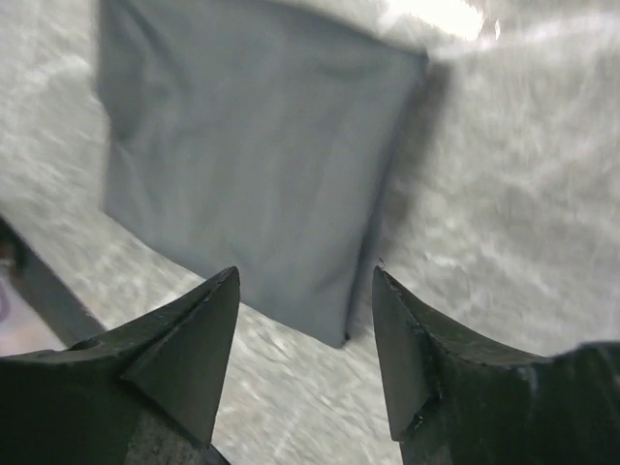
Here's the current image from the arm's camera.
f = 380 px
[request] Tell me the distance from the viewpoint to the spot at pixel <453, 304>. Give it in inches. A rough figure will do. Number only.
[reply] 9
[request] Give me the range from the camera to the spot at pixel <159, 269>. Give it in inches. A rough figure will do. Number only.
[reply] 15
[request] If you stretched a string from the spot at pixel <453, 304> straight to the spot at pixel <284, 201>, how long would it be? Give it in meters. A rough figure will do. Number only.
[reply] 0.11
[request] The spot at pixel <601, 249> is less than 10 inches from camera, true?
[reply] Yes.
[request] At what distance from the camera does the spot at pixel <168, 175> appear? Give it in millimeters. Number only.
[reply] 283
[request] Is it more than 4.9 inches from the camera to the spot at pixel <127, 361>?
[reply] No.
